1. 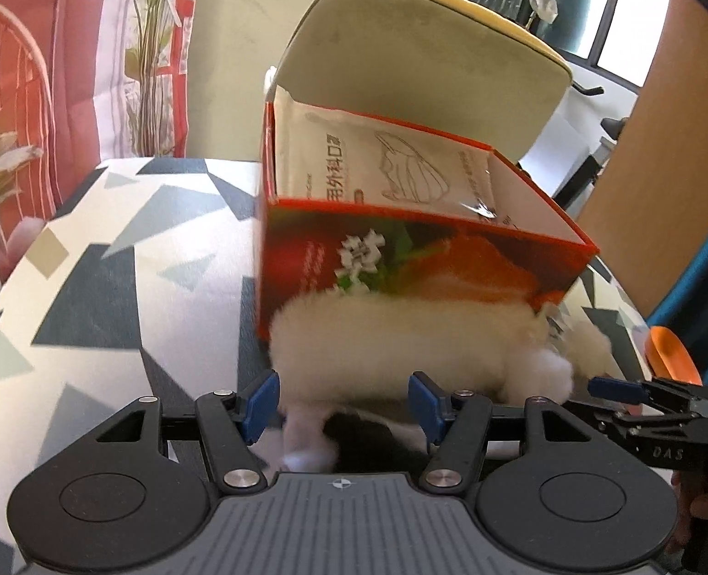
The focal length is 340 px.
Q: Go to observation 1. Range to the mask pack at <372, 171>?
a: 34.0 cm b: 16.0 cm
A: a
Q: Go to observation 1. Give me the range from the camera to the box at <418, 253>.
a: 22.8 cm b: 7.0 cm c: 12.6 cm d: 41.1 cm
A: a
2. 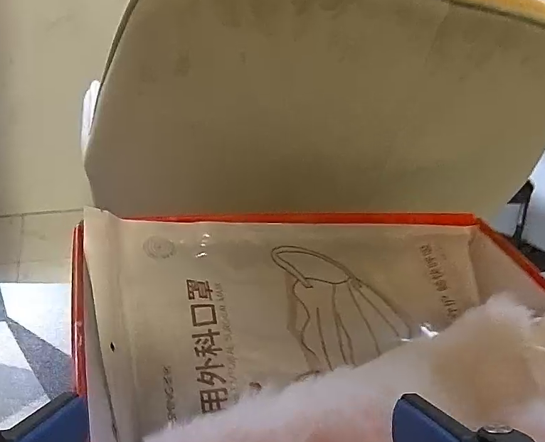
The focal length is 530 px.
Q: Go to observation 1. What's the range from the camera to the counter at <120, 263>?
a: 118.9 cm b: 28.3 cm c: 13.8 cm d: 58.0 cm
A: b
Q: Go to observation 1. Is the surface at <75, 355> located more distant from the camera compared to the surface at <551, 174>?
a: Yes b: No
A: b
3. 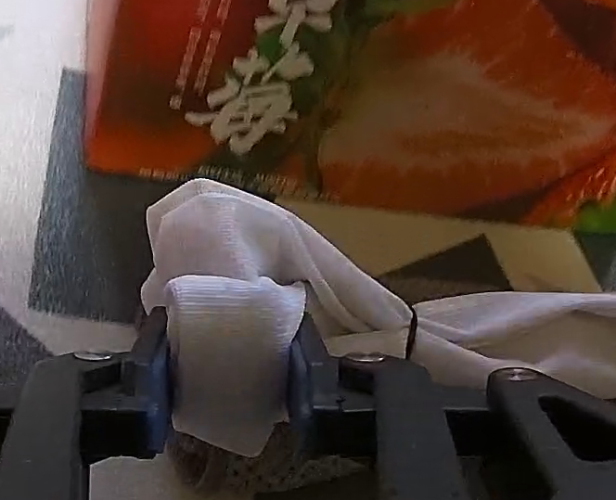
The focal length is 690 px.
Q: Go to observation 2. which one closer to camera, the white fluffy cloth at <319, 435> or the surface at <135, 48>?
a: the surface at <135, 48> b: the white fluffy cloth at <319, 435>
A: b
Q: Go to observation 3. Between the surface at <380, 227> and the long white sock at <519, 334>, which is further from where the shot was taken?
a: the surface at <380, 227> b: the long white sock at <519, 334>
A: a
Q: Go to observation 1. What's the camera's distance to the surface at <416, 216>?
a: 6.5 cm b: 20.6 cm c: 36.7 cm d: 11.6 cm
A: b
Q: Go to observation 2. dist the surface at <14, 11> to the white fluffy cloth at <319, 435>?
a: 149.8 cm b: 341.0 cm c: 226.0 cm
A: a
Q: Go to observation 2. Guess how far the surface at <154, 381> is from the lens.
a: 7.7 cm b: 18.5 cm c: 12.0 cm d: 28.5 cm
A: d
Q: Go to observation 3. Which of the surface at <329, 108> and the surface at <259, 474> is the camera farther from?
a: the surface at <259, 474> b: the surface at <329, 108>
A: b
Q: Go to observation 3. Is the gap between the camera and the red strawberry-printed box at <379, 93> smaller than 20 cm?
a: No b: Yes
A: a
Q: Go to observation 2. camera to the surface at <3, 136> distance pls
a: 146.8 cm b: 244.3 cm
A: a
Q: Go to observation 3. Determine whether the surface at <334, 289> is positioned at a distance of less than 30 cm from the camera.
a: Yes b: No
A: a
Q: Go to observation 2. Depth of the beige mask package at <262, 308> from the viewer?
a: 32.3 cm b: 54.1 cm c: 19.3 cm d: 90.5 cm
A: a
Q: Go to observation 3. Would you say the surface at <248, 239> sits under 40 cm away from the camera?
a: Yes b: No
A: a
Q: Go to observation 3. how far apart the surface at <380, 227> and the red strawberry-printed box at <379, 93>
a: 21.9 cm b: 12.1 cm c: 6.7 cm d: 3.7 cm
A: c
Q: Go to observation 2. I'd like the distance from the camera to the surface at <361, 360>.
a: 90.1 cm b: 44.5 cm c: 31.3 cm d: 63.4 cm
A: c
